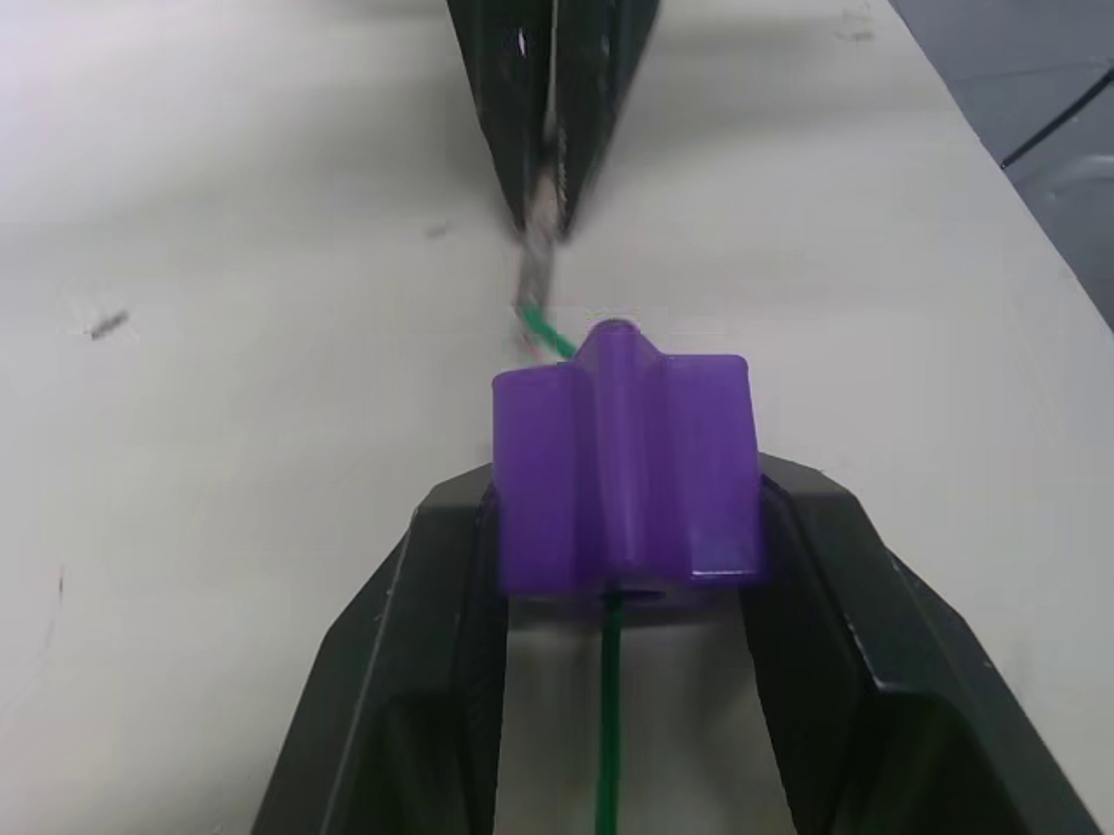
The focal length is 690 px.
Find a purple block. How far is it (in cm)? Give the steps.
Position in the image: (629, 474)
Opposite edges: (618, 320), (633, 589)
Apparent span = √((633 - 618)² + (589 - 320)²) = 269 px
True span ≈ 3.0 cm
Distance from the camera = focal length × true span / apparent span = 690 × 3.0 / 269 = 7.7 cm
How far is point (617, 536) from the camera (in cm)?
7.1
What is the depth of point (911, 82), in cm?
13.7
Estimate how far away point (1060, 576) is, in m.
0.091
